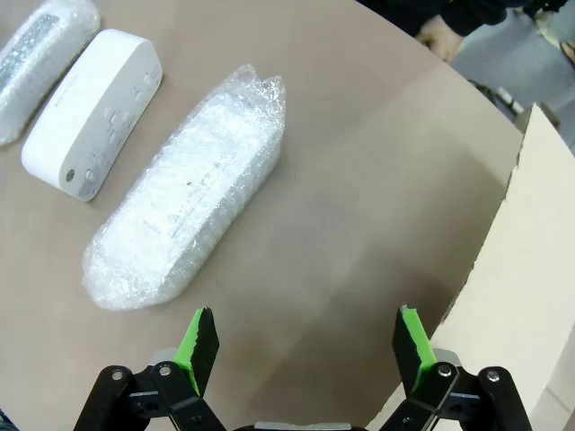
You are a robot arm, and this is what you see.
Not the pixel distance, the real one: how far is the cardboard box located at (530, 270) from the bare white clock located at (91, 111)? I need it in cm. 29.7 cm
i need the depth for the bare white clock located at (91, 111)
I need it in cm. 18.9 cm
i need the depth for the cardboard box located at (530, 270)
I need it in cm. 14.9 cm
What's the depth to the spot at (252, 324)? I need it in cm. 24.4 cm
From where the camera stands, is the spot at (402, 23) or the spot at (84, 390) closer? the spot at (84, 390)
